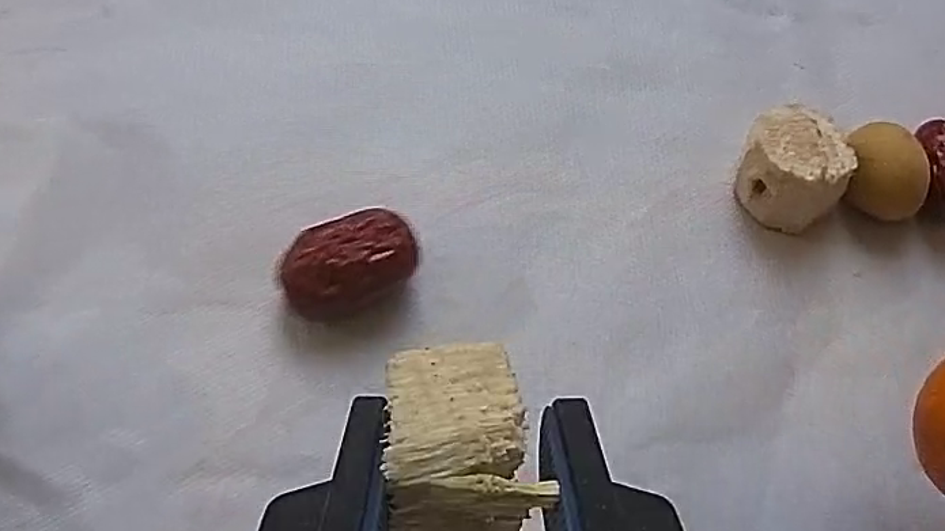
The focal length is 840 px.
the red date @ x=341, y=264 overall length	0.027m
breadth of the red date @ x=341, y=264	0.018m
sensor-to-red date @ x=341, y=264 distance	0.158m
